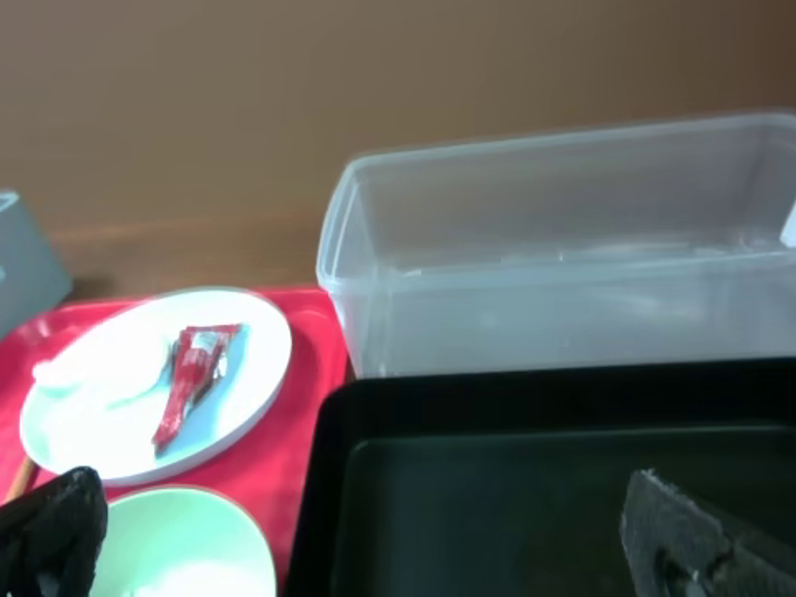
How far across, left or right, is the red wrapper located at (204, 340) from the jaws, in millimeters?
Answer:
Left 120mm
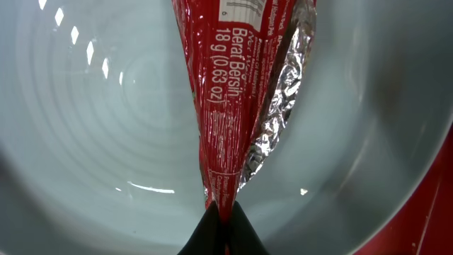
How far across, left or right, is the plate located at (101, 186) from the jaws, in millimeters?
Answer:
Left 55mm
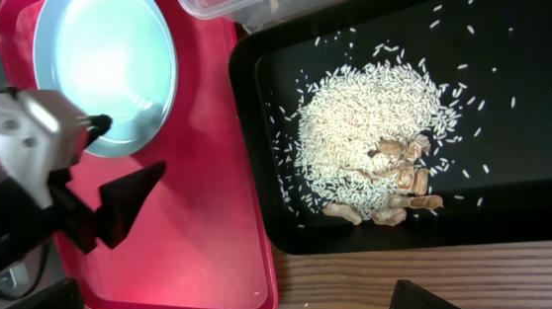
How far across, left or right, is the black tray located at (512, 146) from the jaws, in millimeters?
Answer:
Right 203mm
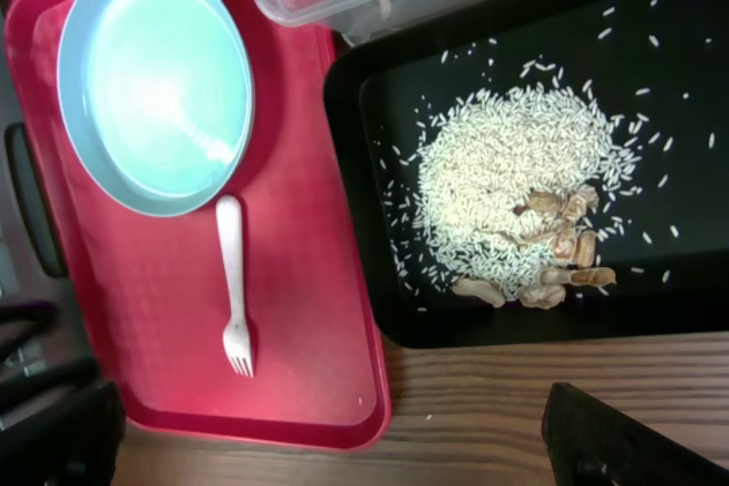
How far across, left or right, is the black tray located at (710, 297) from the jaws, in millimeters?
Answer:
Right 208mm
